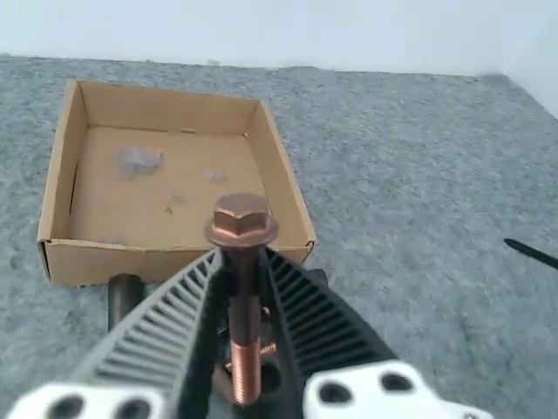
From this vantage point, how far off is the copper bolt seen at <241, 221> in meters? No need to be exact. Format: JSON
Answer:
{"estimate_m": 0.11}
Distance from camera: which is greater, the spot at pixel <382, 396> or the spot at pixel <429, 375>? Format: JSON
Answer:
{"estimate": "spot at pixel <429, 375>"}
Is the distance from the camera to the spot at pixel <416, 274> smaller than the distance from the camera to the spot at pixel <250, 232>? Format: JSON
Answer:
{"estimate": false}
Work out how far the spot at pixel <198, 355> is from the camera's viewpoint. In meters, please. No need to be exact. Format: JSON
Answer:
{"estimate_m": 0.09}
Is it the case that the spot at pixel <47, 208> lies farther from the camera than the spot at pixel <404, 275>? Format: JSON
Answer:
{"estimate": false}
Can you estimate how far the spot at pixel <198, 355> is from the copper bolt seen at <241, 221> in meters? No need to be exact. Format: JSON
Answer:
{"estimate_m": 0.04}
Length of the straight line joining the spot at pixel <429, 375> and the spot at pixel <47, 208> in meters? No need to be exact. Format: JSON
Answer:
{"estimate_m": 0.22}
